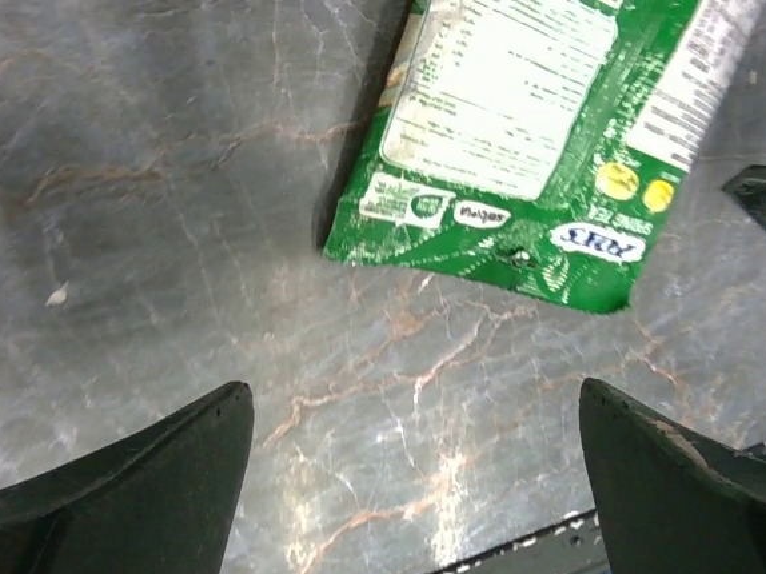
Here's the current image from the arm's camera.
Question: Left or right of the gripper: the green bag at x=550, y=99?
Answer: right

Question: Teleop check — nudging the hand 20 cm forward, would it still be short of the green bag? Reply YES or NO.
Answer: NO

